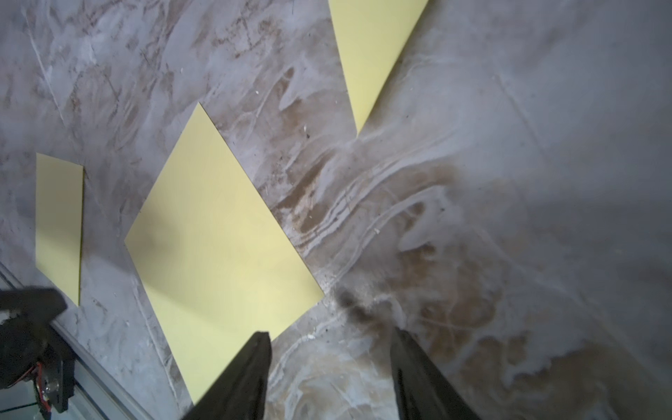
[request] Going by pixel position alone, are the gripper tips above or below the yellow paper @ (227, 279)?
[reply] Below
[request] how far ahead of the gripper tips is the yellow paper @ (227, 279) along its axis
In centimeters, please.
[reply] 5.5 cm
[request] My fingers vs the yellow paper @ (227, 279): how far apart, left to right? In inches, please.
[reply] Left by 2.7 in
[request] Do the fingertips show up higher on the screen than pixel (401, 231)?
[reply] No
